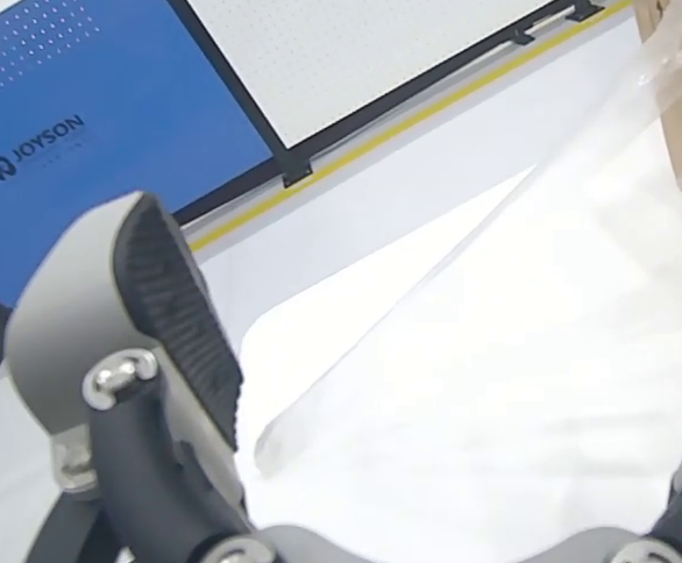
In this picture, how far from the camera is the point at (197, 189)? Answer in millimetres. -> 2452
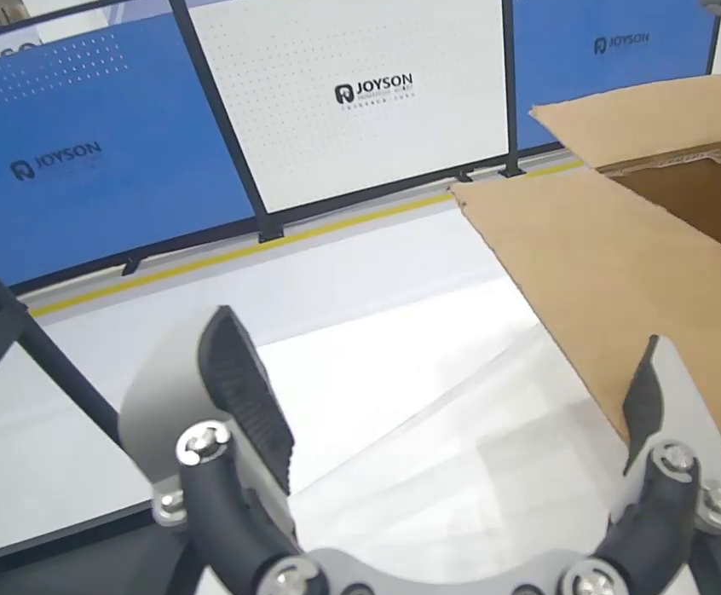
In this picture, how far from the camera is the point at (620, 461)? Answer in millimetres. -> 257
